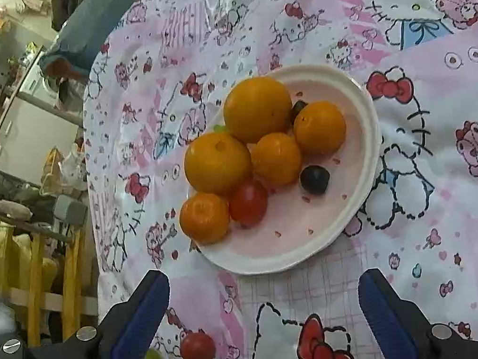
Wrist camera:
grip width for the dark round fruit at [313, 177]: 23 mm.
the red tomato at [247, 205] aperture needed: 33 mm.
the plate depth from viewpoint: 231 mm.
